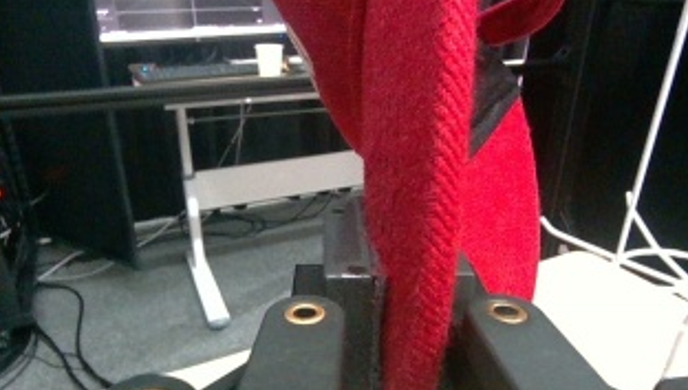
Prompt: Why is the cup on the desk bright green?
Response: The cup on the desk is not green; it is white.

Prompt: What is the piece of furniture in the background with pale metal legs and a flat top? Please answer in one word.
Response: Desk

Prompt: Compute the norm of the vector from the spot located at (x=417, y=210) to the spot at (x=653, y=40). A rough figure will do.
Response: 5 feet

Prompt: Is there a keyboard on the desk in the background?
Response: Yes, there is.

